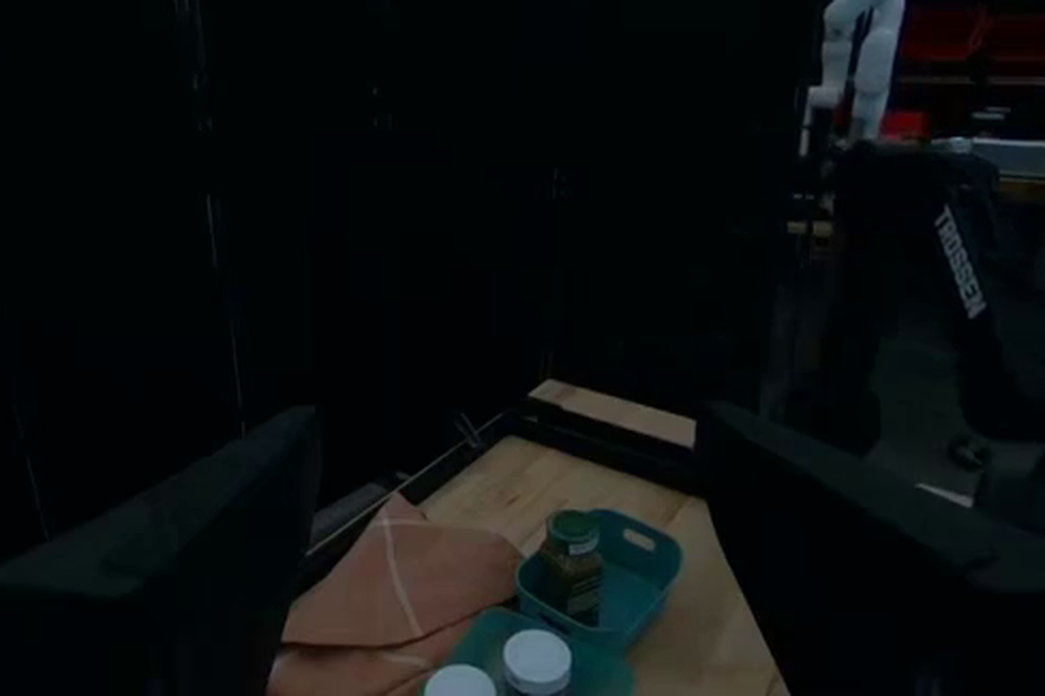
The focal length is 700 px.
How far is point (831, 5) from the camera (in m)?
2.33
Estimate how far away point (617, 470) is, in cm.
86.7
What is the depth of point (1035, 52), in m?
3.32
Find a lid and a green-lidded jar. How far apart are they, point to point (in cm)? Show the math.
Lid: pixel (534, 649), depth: about 46.4 cm
Green-lidded jar: pixel (572, 575), depth: about 58.0 cm
Offset in the image plane: about 4.6 cm
Depth offset = 58.0 - 46.4 = 11.6 cm
Straight-line distance = sqrt(offset in the image plane^2 + depth offset^2) = sqrt(4.6^2 + 11.6^2) = 12.5 cm
